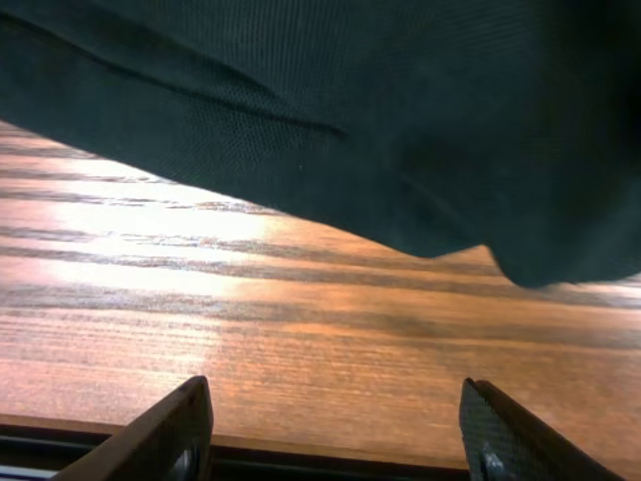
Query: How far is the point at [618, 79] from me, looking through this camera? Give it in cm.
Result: roughly 9.0 cm
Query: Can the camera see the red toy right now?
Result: nope
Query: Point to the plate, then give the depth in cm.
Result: no plate visible
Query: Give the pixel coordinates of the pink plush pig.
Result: not visible
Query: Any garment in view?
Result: yep
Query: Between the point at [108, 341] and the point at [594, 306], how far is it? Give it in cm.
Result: roughly 16.9 cm
